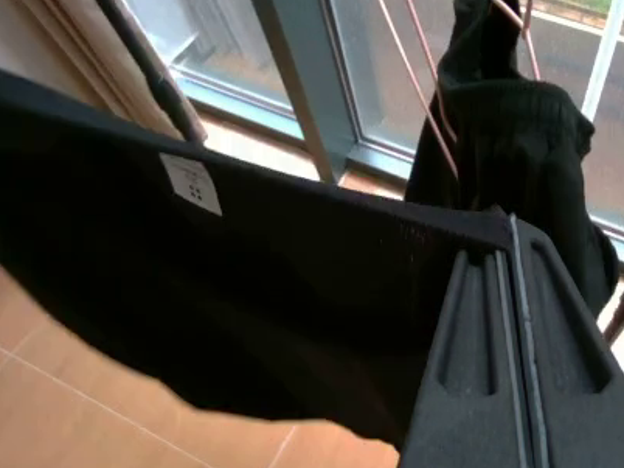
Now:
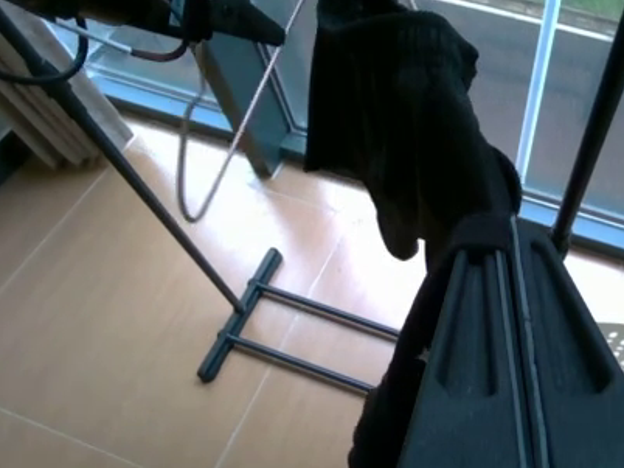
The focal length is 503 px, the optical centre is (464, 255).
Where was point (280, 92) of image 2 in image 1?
[352, 105]
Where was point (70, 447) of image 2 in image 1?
[135, 434]
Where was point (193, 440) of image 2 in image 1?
[248, 440]
